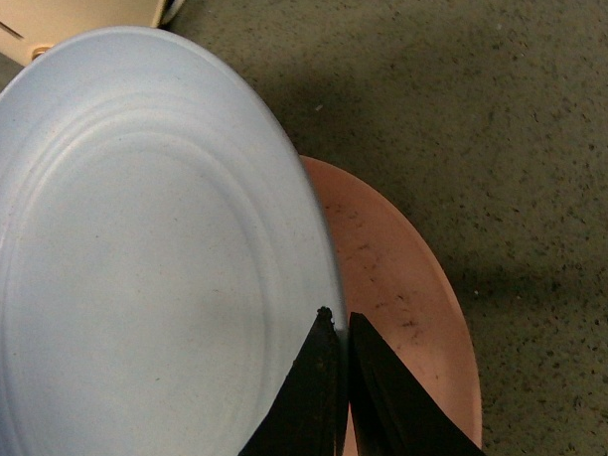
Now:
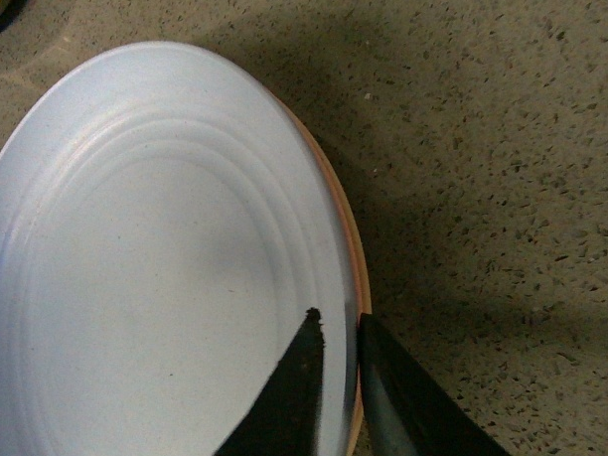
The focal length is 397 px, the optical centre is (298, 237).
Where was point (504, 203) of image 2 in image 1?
[595, 348]
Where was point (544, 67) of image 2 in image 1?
out of view
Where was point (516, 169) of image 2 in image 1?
out of view
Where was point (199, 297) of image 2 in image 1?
hidden
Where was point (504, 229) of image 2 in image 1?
[592, 371]
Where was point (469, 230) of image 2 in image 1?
[559, 365]
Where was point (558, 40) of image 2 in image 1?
out of view
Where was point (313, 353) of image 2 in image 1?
on the gripper
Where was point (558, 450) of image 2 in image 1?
out of view
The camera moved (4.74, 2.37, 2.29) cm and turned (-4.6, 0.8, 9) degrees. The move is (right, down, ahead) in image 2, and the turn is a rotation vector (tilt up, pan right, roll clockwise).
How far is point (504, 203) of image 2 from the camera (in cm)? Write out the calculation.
In image 1: (595, 348)
Lens distortion: small
Without the rotation = (595, 348) rotated by (4.6, -0.8, -9) degrees = (593, 268)
Parallax in x = 593 - 504 = 89 px
Pixels from centre = 593 - 298 = 295 px
Depth = (focal length * move right - pixels from centre * move ahead) / parallax = (397 * 4.74 - 295 * 2.29) / 89 = (1881.78 - 675.55) / 89 = 1206.23 / 89 = 13.6 cm
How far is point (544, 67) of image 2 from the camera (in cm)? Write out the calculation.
In image 1: out of view, so can't triangulate
Depth ~ 12.7 cm
